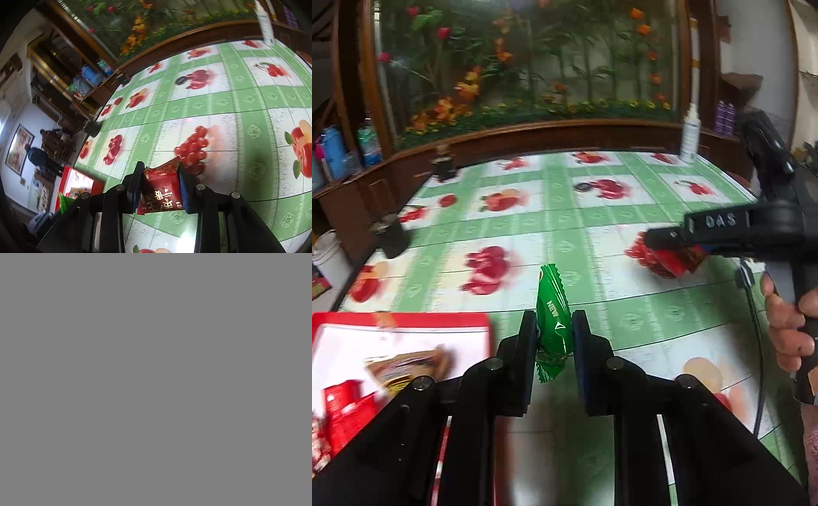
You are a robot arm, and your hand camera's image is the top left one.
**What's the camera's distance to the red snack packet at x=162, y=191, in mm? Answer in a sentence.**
From the viewpoint of this photo, the red snack packet at x=162, y=191 is 93 mm away.

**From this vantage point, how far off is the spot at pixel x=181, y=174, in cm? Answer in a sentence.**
The estimated depth of the spot at pixel x=181, y=174 from the camera is 9.3 cm.

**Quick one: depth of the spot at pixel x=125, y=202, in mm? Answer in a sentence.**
The camera sees the spot at pixel x=125, y=202 at a depth of 70 mm.

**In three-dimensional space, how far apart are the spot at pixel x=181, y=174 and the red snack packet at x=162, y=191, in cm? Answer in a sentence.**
distance from the spot at pixel x=181, y=174 to the red snack packet at x=162, y=191 is roughly 2.3 cm

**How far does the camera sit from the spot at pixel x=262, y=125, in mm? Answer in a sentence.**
In camera coordinates, the spot at pixel x=262, y=125 has a depth of 128 mm.

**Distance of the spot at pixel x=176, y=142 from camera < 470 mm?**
Yep

